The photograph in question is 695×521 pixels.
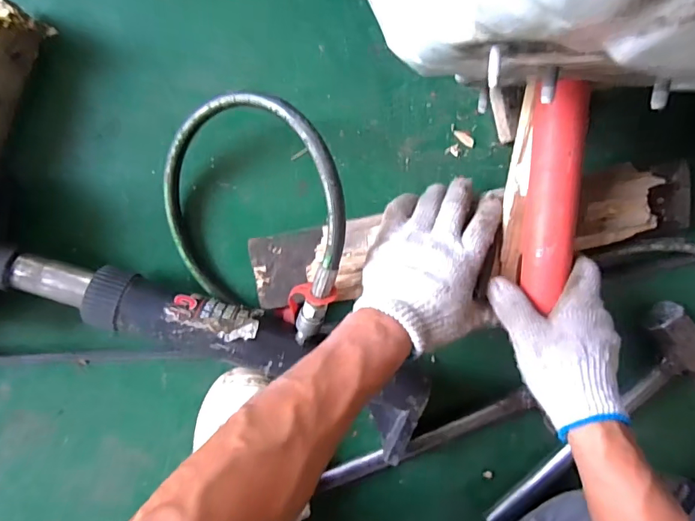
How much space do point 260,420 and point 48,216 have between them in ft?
1.112

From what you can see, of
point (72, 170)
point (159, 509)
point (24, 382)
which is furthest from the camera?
point (24, 382)

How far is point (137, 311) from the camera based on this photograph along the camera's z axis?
1.452ft

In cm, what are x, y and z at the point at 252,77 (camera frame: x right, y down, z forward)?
(-9.7, -18.7, 46.8)

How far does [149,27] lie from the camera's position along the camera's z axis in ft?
1.479

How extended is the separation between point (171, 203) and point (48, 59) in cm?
17.9

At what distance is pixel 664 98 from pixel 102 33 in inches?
19.15

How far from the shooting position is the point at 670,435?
594mm

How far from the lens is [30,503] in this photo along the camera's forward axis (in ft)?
1.750

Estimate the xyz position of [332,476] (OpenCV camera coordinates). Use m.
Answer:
(-0.017, 0.246, 0.522)

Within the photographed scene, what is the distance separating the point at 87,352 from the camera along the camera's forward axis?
0.506 meters

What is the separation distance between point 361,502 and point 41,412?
38.9cm

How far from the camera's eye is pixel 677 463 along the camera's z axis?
586mm

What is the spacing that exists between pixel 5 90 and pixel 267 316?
327mm

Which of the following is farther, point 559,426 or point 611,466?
point 559,426

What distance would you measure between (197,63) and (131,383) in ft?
1.143

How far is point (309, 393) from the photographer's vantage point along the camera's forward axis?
1.008ft

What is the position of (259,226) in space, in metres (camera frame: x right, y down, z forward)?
(-0.093, -0.036, 0.487)

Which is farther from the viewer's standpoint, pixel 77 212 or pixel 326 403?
pixel 77 212

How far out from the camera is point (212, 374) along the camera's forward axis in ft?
1.691

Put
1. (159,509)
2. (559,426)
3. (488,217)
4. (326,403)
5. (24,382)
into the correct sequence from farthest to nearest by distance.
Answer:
(24,382) → (488,217) → (559,426) → (326,403) → (159,509)

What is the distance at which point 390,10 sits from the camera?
333 mm

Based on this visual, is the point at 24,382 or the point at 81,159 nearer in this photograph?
the point at 81,159
